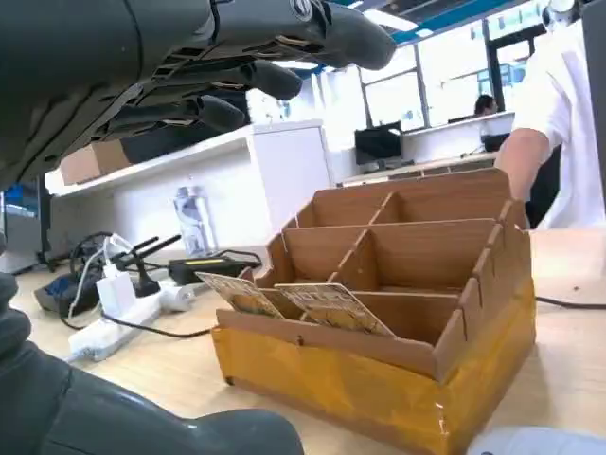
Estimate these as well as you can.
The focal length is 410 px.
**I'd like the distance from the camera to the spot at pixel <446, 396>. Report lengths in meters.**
The camera is 0.206 meters from the spot at pixel <446, 396>.

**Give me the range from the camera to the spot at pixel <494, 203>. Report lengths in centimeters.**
About 30.9 centimeters.

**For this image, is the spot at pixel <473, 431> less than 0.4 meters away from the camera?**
yes

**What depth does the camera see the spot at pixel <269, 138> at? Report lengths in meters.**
Estimated at 0.697 meters.

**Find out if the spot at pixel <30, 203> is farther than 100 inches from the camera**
no

